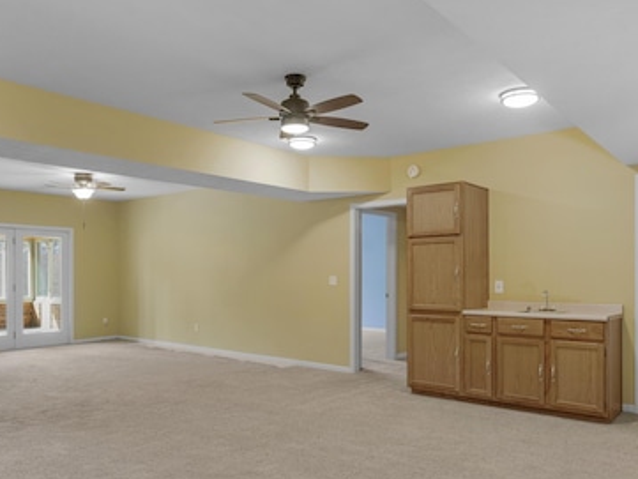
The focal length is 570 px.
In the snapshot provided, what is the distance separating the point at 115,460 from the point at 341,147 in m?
4.00

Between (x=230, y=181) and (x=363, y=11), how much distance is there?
128 inches

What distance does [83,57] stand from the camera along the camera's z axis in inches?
147

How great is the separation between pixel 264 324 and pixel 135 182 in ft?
9.56

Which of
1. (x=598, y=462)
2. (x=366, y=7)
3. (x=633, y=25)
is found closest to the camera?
(x=633, y=25)

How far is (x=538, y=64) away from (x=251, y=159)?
12.4 ft

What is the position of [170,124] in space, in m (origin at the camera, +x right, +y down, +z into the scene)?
(-1.38, -1.06, 5.34)

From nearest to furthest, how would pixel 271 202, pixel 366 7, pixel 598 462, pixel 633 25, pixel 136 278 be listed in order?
1. pixel 633 25
2. pixel 366 7
3. pixel 598 462
4. pixel 271 202
5. pixel 136 278

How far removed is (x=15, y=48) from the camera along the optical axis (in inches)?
141

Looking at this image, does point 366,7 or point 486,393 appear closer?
point 366,7

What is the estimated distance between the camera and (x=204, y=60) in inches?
151

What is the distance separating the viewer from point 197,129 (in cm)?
560

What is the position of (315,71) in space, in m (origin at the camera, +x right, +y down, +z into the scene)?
(-0.03, -1.16, 4.05)

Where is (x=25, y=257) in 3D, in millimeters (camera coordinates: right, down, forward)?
(-5052, 311, 9687)

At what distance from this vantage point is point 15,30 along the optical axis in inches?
132

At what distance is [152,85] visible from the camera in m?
4.31

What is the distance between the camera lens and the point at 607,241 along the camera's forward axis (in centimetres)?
546

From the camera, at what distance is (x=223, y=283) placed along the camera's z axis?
8.89 metres

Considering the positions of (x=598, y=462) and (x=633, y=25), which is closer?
(x=633, y=25)

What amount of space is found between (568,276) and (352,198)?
9.13 ft

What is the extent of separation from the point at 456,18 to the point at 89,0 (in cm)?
187

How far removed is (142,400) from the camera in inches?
221
